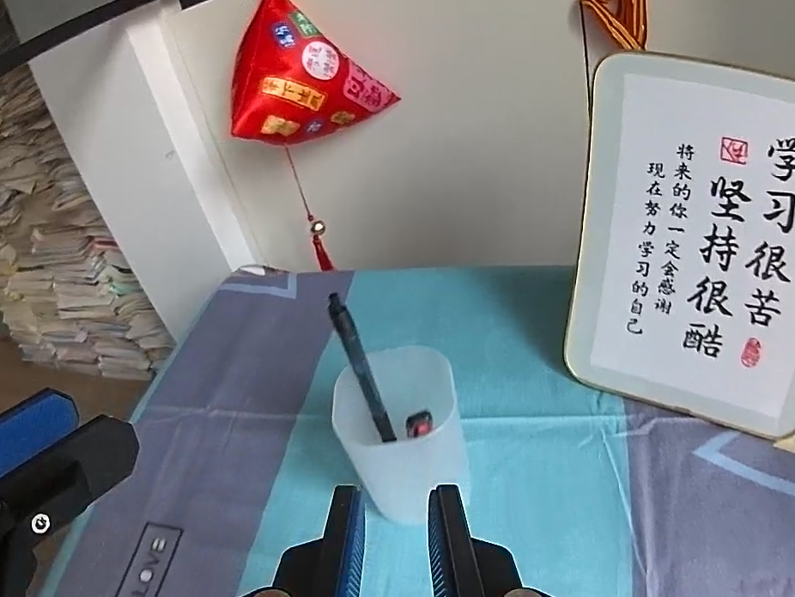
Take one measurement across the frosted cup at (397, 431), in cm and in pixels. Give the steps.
True span ≈ 11.1 cm
Endpoints: (384, 351), (413, 523)
Span in pixels = √((413 - 384)² + (523 - 351)²) = 174 px
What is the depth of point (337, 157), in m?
0.68
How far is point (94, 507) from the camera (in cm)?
39.4
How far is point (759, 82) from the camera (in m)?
0.24
